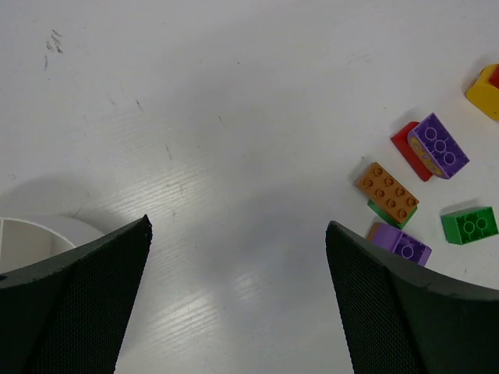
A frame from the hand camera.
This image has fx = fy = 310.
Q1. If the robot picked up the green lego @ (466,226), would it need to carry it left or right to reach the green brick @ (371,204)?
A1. Left.

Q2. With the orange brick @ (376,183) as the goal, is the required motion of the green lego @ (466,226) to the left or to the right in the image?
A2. Left.

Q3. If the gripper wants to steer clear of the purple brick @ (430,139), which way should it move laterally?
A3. Left.

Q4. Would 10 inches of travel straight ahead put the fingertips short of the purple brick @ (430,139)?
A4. No.

